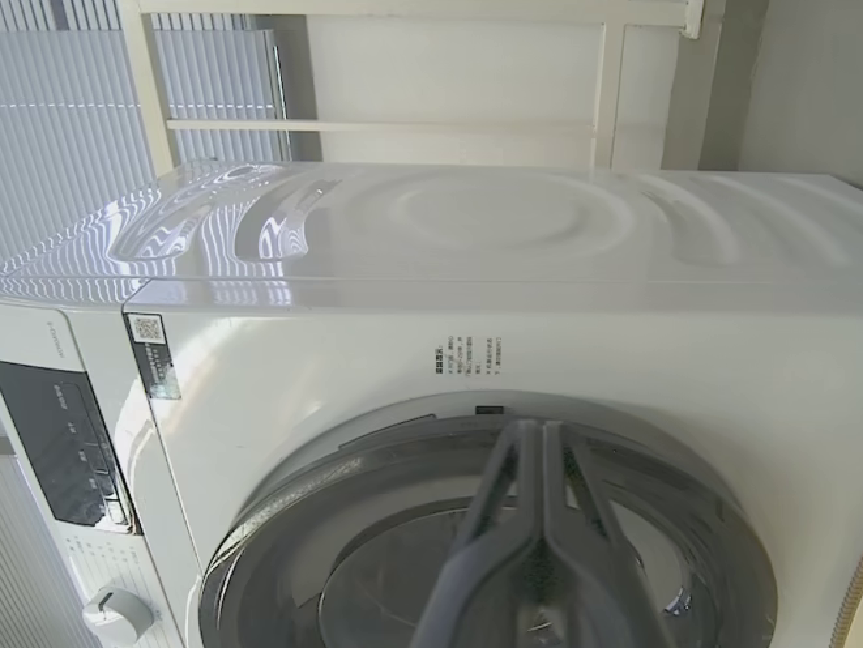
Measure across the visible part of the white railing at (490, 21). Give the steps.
Actual size ≈ 93.0 cm
Edge pixels: (120, 21), (700, 21)
Size in pixels = 700 - 120 = 580 px
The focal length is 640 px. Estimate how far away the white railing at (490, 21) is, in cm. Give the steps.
Depth = focal length * actual size / size in pixels = 640 * 93.0 / 580 = 102.6 cm
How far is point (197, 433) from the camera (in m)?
0.45
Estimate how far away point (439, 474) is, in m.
0.44
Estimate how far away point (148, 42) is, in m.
1.00
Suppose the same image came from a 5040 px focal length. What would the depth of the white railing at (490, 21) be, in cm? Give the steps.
Depth = focal length * actual size / size in pixels = 5040 * 93.0 / 580 = 808.1 cm
